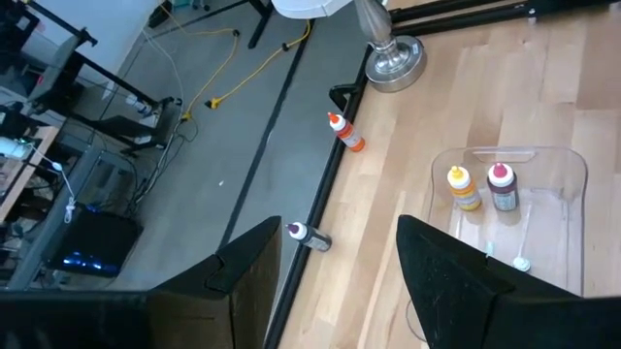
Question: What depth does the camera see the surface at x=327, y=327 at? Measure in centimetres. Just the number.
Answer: 53.8

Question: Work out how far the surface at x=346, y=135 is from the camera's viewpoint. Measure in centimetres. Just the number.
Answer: 61.9

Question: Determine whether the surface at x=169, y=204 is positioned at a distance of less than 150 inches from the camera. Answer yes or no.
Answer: Yes

